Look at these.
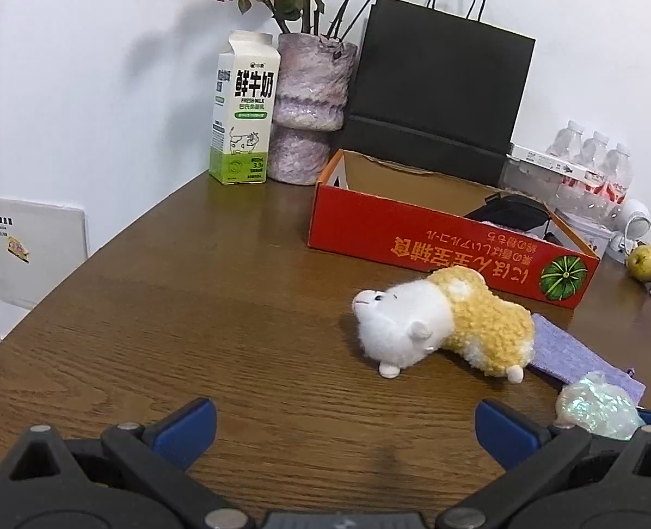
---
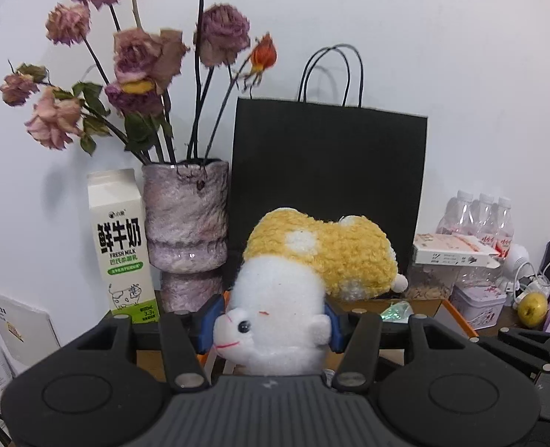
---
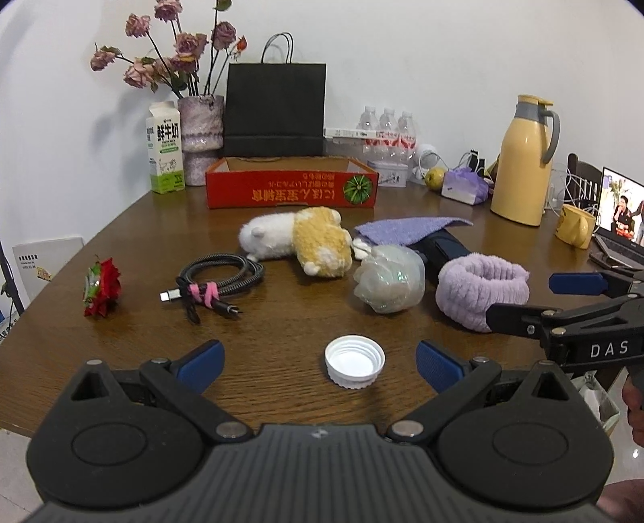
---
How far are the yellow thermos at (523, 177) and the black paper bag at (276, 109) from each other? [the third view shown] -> 619 millimetres.
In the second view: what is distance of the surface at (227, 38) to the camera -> 226 millimetres.
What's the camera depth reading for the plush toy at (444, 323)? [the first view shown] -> 271 millimetres.
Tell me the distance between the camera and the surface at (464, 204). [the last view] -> 697 millimetres.
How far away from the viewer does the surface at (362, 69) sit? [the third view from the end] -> 561 millimetres.
